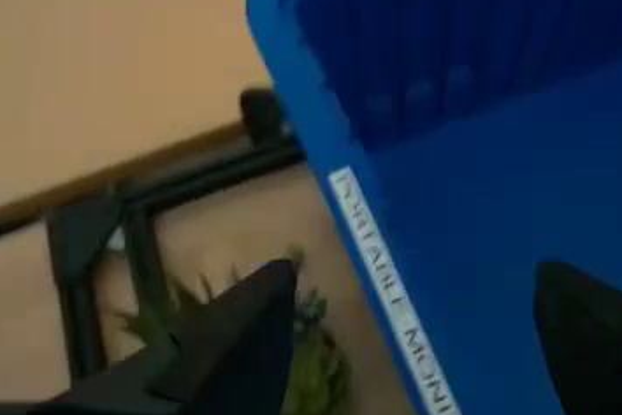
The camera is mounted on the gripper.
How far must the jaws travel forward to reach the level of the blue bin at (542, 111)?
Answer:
39.1 centimetres
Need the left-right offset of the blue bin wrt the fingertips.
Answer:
Right by 14.0 centimetres
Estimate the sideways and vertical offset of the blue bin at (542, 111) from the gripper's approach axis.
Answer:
Right by 14.0 centimetres / down by 5.0 centimetres
